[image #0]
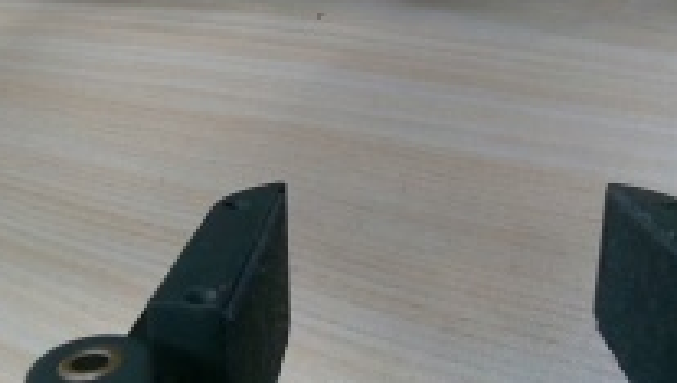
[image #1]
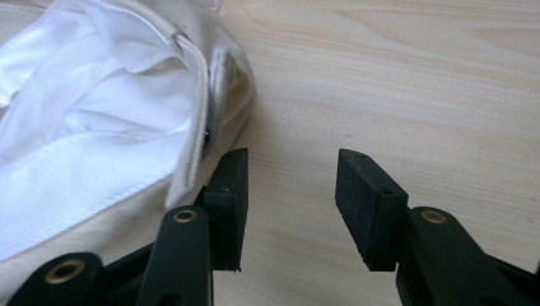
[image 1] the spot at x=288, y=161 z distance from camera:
16.8 centimeters
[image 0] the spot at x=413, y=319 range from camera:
15.2 centimeters
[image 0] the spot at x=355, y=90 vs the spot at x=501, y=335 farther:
the spot at x=355, y=90
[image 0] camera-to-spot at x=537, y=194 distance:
15.9 centimeters
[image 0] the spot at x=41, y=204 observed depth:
21.4 centimeters
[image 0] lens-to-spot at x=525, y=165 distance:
16.4 centimeters
